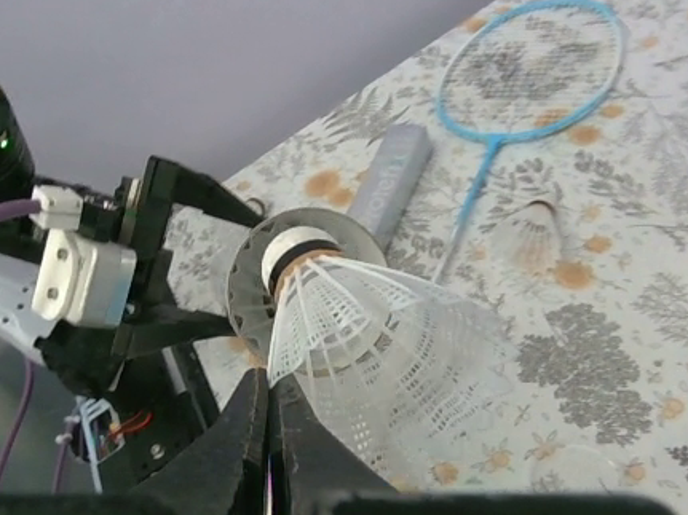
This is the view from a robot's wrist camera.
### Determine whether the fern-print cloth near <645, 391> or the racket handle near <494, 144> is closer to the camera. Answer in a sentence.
Measured from the camera, the closer of the fern-print cloth near <645, 391> and the racket handle near <494, 144> is the fern-print cloth.

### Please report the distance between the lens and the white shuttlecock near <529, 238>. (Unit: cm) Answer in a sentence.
In this image, the depth of the white shuttlecock near <529, 238> is roughly 59.8 cm.

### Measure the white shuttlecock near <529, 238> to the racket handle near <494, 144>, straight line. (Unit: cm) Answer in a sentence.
The segment joining the white shuttlecock near <529, 238> and the racket handle near <494, 144> has a length of 13.3 cm.

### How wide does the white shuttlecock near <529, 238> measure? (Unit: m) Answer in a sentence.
From the image, the width of the white shuttlecock near <529, 238> is estimated at 0.060 m.

